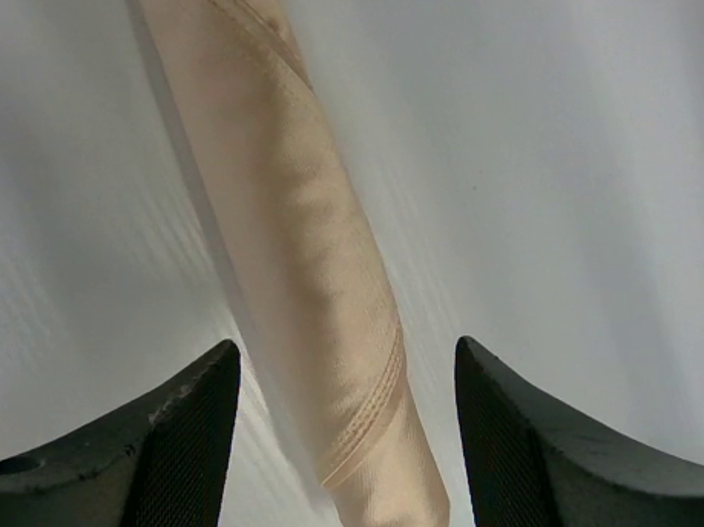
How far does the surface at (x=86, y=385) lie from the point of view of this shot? 18.3 cm.
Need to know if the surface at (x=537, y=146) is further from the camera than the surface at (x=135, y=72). Yep.
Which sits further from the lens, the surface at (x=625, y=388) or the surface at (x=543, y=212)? The surface at (x=625, y=388).
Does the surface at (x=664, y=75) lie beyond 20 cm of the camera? Yep.
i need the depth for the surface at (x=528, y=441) 8.6 cm.
